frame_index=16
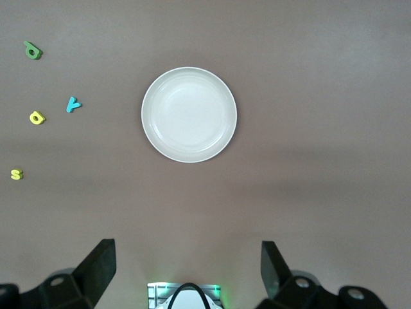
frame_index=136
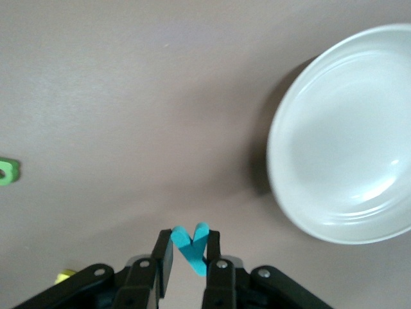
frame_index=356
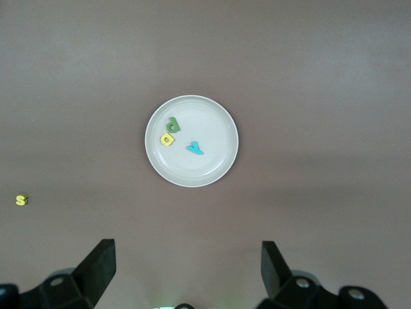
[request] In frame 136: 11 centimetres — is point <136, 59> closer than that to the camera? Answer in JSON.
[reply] {"value": false}
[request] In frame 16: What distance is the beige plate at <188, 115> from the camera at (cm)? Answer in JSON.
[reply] {"value_cm": 53.4}
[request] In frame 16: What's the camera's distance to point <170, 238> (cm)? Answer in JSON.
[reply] {"value_cm": 62.3}
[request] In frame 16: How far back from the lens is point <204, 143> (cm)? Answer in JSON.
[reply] {"value_cm": 55.0}
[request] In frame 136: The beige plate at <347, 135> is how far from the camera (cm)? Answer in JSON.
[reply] {"value_cm": 23.7}
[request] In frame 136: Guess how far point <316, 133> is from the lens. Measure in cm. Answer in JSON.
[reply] {"value_cm": 23.3}
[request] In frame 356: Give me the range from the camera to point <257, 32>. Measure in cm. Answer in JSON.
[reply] {"value_cm": 50.1}
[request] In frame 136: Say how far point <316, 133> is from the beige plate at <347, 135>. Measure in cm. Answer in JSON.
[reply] {"value_cm": 3.1}
